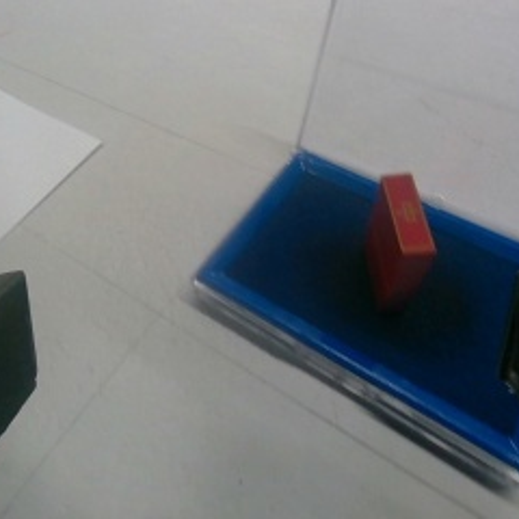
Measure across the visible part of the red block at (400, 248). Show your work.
True size ≈ 4.2 cm
Endpoints: (384, 176), (410, 294)
Size in the image = √((410 - 384)² + (294 - 176)²) = 121 px
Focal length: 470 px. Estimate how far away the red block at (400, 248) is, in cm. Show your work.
Depth = focal length × true size / size in the image = 470 × 4.2 / 121 = 16.3 cm
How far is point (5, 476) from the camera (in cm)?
17.9
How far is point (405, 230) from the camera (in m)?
0.15
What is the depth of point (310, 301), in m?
0.18
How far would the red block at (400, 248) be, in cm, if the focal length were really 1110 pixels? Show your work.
Depth = focal length × true size / size in the image = 1110 × 4.2 / 121 = 38.5 cm
